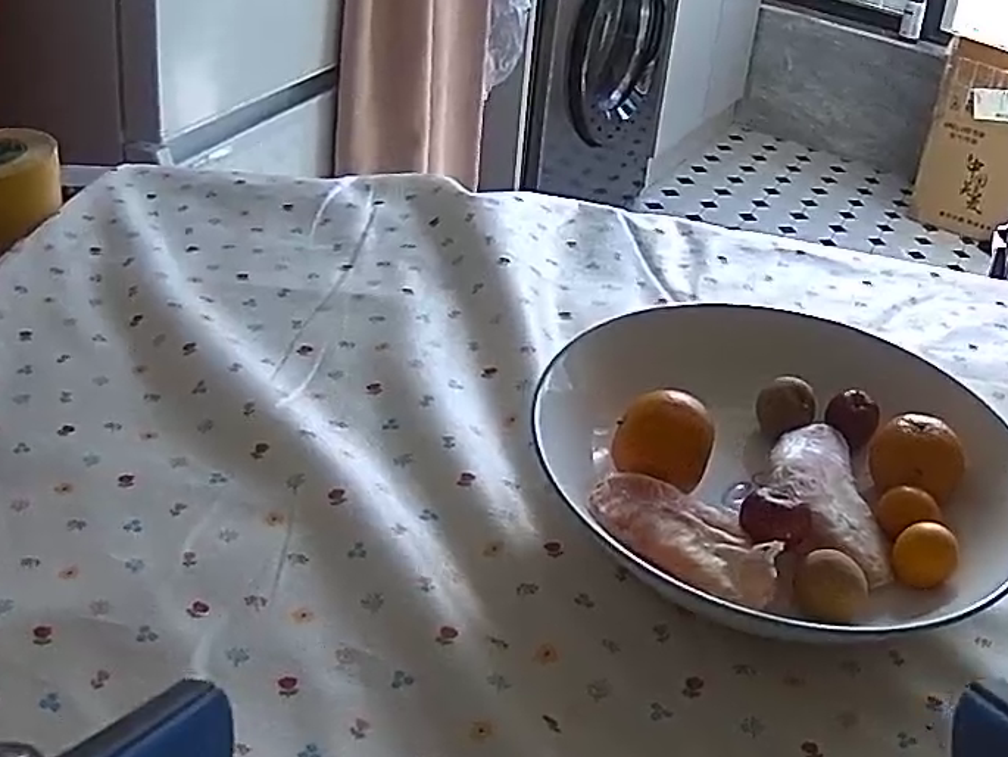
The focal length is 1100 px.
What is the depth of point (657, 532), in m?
0.383
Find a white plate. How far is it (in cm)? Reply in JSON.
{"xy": [720, 354], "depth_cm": 49.5}
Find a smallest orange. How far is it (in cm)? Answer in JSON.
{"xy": [899, 505], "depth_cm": 42.5}
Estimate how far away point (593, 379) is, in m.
0.458
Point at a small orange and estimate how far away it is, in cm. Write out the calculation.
Position in the image: (662, 439)
Edges: (619, 421), (711, 450)
Size in pixels = √((711 − 619)² + (450 − 421)²) = 96 px
Real size ≈ 3.7 cm
Depth = focal length × real size / size in pixels = 1100 × 3.7 / 96 = 42.4 cm
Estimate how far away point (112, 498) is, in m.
0.399
